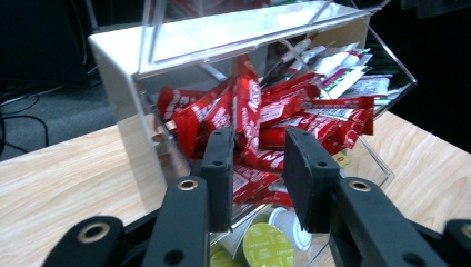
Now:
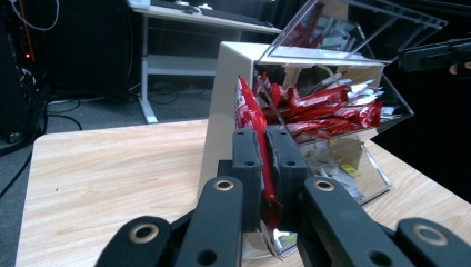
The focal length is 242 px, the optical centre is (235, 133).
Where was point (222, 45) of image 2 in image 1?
[93, 43]
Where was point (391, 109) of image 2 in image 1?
[385, 82]
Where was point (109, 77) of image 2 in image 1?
[60, 62]
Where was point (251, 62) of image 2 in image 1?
[128, 79]
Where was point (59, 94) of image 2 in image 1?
[11, 90]
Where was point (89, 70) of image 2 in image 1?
[35, 58]
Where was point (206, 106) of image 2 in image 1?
hidden
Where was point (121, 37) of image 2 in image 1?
[58, 12]
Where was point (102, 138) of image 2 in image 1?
[24, 169]
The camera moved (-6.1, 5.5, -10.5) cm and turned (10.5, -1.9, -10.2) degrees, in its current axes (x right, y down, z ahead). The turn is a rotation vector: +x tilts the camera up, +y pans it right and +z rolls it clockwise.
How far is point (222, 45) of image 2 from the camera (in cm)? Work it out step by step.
Same point in image 1: (93, 43)
Lens distortion: small
With the camera's turn undone = (93, 43) rotated by (-10.5, 1.9, 10.2) degrees = (124, 71)
Parallax in x = 124 - 222 = -98 px
Pixels from centre = 124 - 235 = -111 px
Depth = (focal length * move right - pixels from centre * move ahead) / parallax = (242 * (-6.1) - (-111) * (-10.5)) / (-98) = (-1476.2 - 1165.5) / (-98) = -2641.7 / (-98) = 27.0 cm
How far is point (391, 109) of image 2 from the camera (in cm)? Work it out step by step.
Same point in image 1: (385, 82)
Lens distortion: small
With the camera's turn undone = (385, 82) rotated by (-10.5, 1.9, 10.2) degrees = (397, 154)
Parallax in y = 154 - 109 = 45 px
Pixels from centre = 154 - 133 = 21 px
Depth = (focal length * move down - pixels from centre * move ahead) / parallax = (242 * 5.5 - 21 * (-10.5)) / 45 = (1331 - (-220.5)) / 45 = 1551.5 / 45 = 34.5 cm
